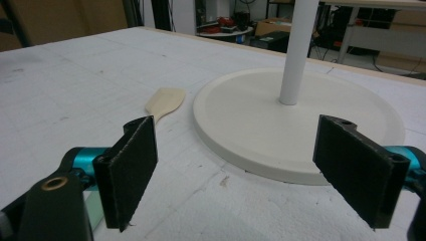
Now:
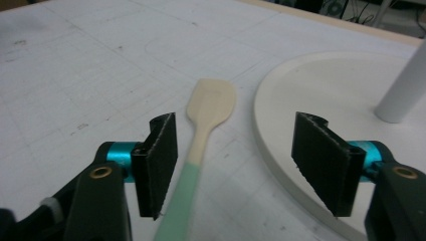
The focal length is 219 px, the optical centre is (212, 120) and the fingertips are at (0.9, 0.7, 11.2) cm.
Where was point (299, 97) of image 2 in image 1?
[230, 95]
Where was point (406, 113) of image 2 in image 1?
[296, 96]
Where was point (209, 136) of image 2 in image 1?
[159, 120]
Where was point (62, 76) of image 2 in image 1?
[51, 90]
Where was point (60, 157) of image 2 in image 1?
[43, 136]
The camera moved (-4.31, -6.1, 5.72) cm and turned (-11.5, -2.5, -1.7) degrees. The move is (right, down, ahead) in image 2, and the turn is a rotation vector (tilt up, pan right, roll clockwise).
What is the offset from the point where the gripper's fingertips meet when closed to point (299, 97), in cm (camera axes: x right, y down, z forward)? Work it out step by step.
Match in image 1: (230, 95)
Lens distortion: small
Corrected for the turn = (230, 95) rotated by (11.5, 2.5, 1.7) degrees = (242, 49)
Shift in x = 242 - 299 = -57 px
Pixels from centre = 242 - 212 = 30 px
Depth = (focal length * move right - pixels from centre * move ahead) / shift = (219 * (-4.31) - 30 * 5.72) / (-57) = (-943.89 - 171.6) / (-57) = -1115.49 / (-57) = 19.6 cm
Right of the camera = (x - centre x) * depth / focal length = (299 - 212) * 19.6 / 219 = 7.8 cm
Down from the camera = (y - centre y) * depth / focal length = (97 - 120) * 19.6 / 219 = -2.1 cm
From the fingertips = (right, down, depth) - fingertips = (7.8, -2.1, 19.6) - (0.9, 0.7, 11.2) = (6.9, -2.8, 8.4) cm
Between the fingers? no
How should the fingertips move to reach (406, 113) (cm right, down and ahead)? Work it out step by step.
Match in image 1: (296, 96)
Lens distortion: small
Corrected for the turn = (296, 96) rotated by (11.5, 2.5, 1.7) degrees = (312, 52)
Shift in x = 312 - 406 = -94 px
Pixels from centre = 312 - 212 = 100 px
Depth = (focal length * move right - pixels from centre * move ahead) / shift = (219 * (-4.31) - 100 * 5.72) / (-94) = (-943.89 - 572) / (-94) = -1515.89 / (-94) = 16.1 cm
Right of the camera = (x - centre x) * depth / focal length = (406 - 212) * 16.1 / 219 = 14.3 cm
Down from the camera = (y - centre y) * depth / focal length = (113 - 120) * 16.1 / 219 = -0.5 cm
From the fingertips = (right, down, depth) - fingertips = (14.3, -0.5, 16.1) - (0.9, 0.7, 11.2) = (13.4, -1.2, 4.9) cm
Between the fingers? no
